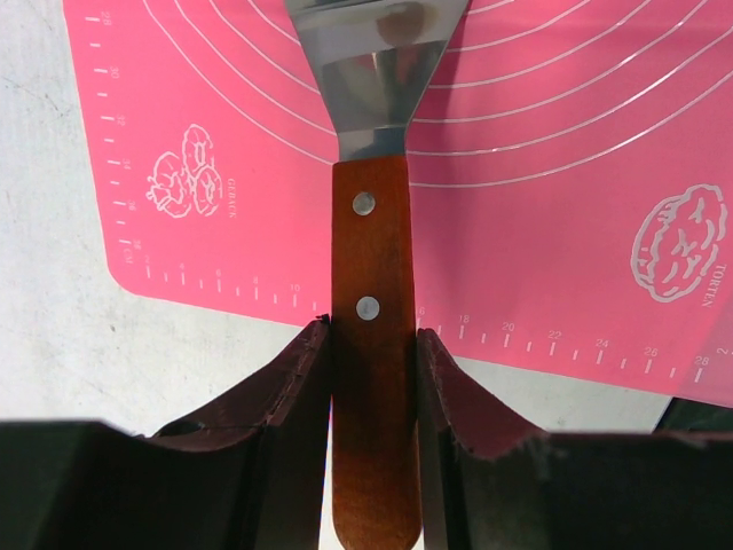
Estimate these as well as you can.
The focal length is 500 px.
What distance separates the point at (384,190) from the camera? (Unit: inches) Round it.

Maybe 6in.

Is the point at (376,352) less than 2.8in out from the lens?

no

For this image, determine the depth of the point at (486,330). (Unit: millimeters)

I'd estimate 210mm.

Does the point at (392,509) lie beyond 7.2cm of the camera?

yes

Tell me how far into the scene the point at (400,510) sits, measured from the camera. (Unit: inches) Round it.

5in or so.

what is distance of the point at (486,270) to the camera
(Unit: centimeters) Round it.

The camera is 20cm from the point at (486,270).

